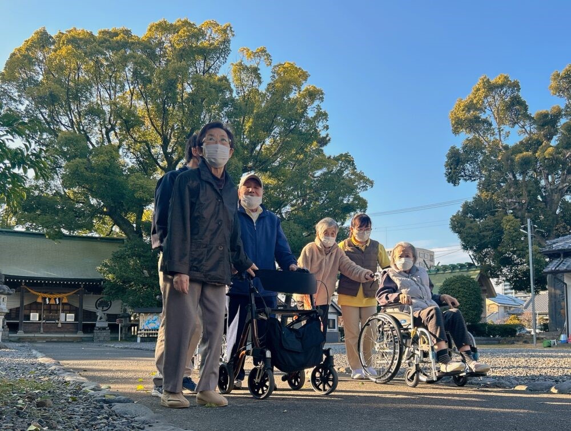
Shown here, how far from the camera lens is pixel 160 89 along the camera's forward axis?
22453 mm

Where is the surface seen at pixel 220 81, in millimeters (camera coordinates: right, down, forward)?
(-2629, -5431, 23547)

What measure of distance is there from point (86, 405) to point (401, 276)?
9.09ft

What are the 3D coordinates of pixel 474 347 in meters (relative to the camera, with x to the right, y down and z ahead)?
(1.53, 1.07, 4.70)

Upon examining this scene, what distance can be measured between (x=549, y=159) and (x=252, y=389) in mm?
28925

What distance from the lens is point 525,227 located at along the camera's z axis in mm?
28453

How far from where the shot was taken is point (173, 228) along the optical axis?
11.5ft

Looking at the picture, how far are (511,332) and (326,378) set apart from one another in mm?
21762

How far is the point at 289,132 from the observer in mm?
25172

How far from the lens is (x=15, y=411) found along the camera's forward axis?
3191mm

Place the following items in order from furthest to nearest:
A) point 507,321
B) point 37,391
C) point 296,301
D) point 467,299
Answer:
1. point 507,321
2. point 467,299
3. point 296,301
4. point 37,391

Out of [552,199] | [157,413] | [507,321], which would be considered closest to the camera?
[157,413]

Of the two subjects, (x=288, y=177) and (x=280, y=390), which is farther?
(x=288, y=177)

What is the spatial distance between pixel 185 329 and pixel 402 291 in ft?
6.57

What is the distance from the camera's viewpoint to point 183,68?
22.4 m

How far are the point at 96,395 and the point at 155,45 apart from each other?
22832mm

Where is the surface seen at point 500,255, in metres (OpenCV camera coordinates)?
(10.52, 1.97, 28.42)

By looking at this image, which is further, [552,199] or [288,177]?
[552,199]

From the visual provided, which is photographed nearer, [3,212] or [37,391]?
[37,391]

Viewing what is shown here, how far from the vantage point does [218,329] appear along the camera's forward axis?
3.71 m

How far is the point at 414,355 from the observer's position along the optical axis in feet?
15.0

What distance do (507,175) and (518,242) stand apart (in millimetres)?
4551

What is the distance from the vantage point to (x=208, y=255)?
363 cm
